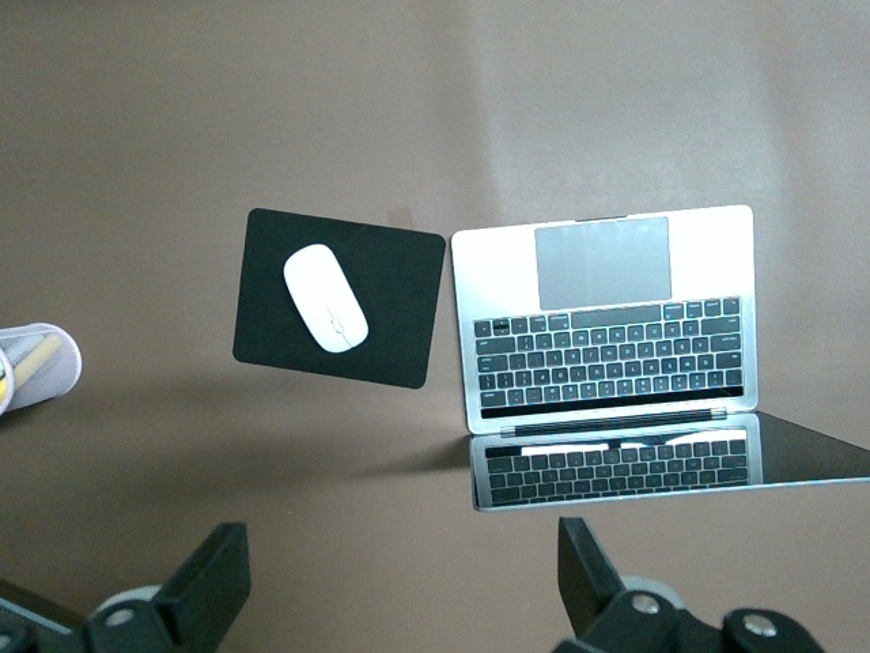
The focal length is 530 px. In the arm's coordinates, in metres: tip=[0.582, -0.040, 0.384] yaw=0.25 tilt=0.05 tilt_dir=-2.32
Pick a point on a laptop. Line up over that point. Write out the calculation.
Laptop: at (608, 329)
Going straight down, the gripper lands at: (443, 350)
Gap right in the image ~ 0.168 m
Gap up in the image ~ 0.019 m
Image right, in the arm's axes = (cos(yaw), sin(yaw)) = (cos(0.25), sin(0.25)) = (0.969, 0.247)
Image up, in the arm's axes = (-sin(yaw), cos(yaw)) = (-0.247, 0.969)
Move = gap right * image right + gap up * image up = 0.168 * (0.969, 0.247) + 0.019 * (-0.247, 0.969) = (0.158, 0.060) m
Goal = tip + move = (0.582, -0.040) + (0.158, 0.060) = (0.740, 0.020) m
Length of the move = sqrt(0.158**2 + 0.060**2) = 0.169 m
Lined up before moving (within 0.02 m)? 0.169 >= 0.02, so no
